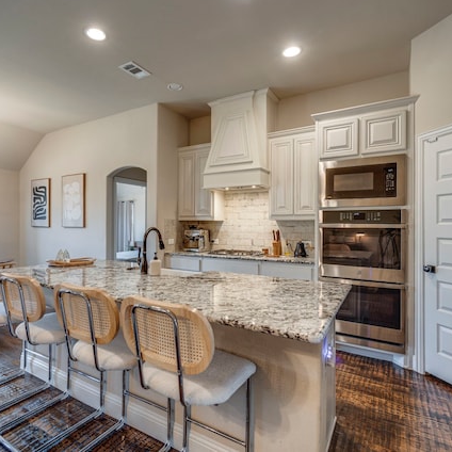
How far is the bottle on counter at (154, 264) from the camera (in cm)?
244.5
